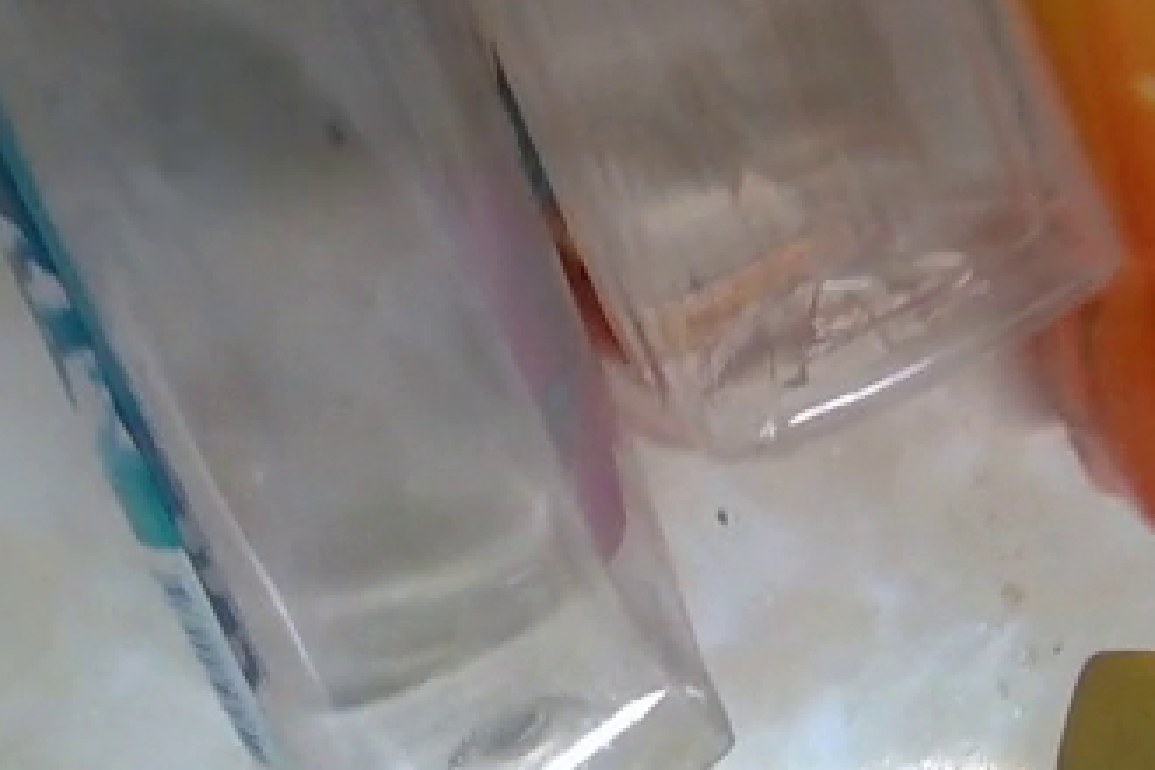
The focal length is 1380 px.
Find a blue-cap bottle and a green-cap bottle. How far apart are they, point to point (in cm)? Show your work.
Blue-cap bottle: at (306, 376), depth: about 13.9 cm
Green-cap bottle: at (722, 22), depth: about 14.9 cm
Offset in the image plane: about 5.7 cm
Depth offset = 14.9 - 13.9 = 1.0 cm
Distance = sqrt(offset in the image plane^2 + depth offset^2) = sqrt(5.7^2 + 1.0^2) = 5.8 cm
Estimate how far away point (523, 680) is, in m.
0.146
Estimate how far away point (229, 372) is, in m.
0.138
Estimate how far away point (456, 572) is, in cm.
14.3
